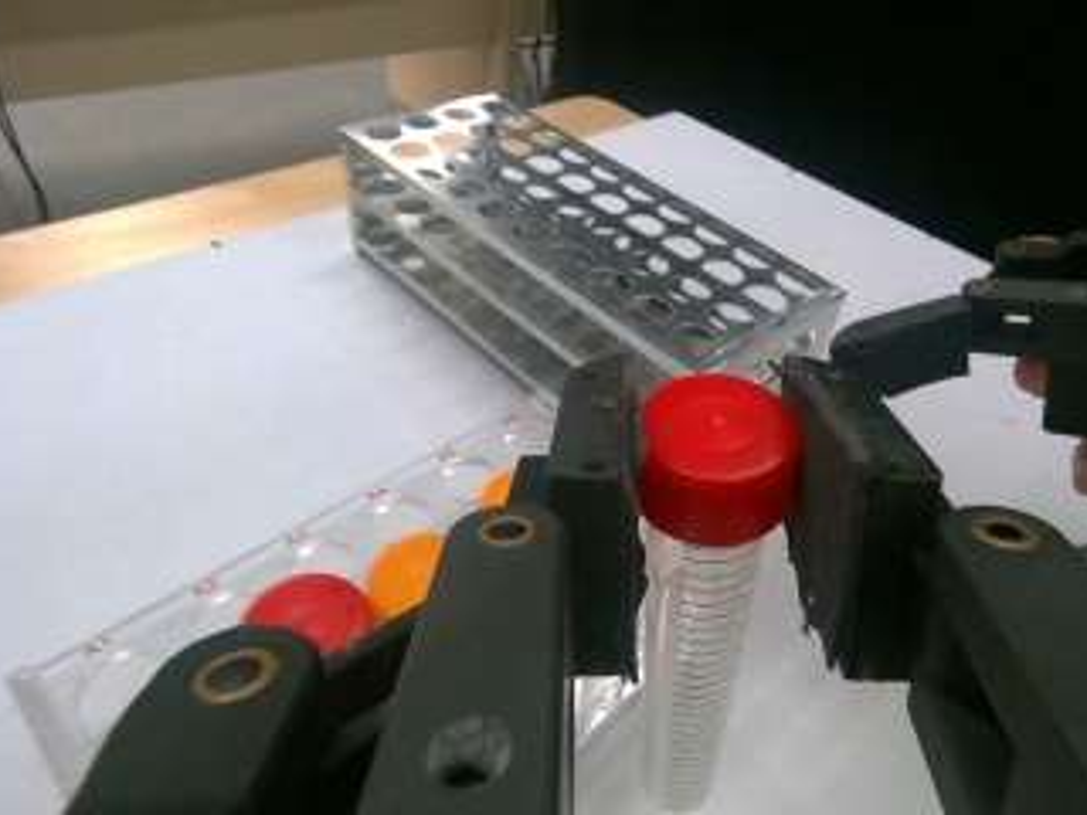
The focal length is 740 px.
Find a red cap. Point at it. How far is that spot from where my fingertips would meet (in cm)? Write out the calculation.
Where the fingertips would meet: at (697, 420), depth ≈ 11.2 cm
Red cap: at (718, 426), depth ≈ 10.2 cm
Forward = object depth - fingertip depth = 10.2 - 11.2 = -1.0 cm
Right of the fingertips ≈ 0.2 cm
Down from the fingertips ≈ 0.1 cm
Total distance = √(forward² + right² + down²) = √((-1.0)² + 0.2² + 0.1²) = 1.0 cm
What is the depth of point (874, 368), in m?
0.210
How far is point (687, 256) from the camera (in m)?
0.324
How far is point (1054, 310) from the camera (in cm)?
19.4
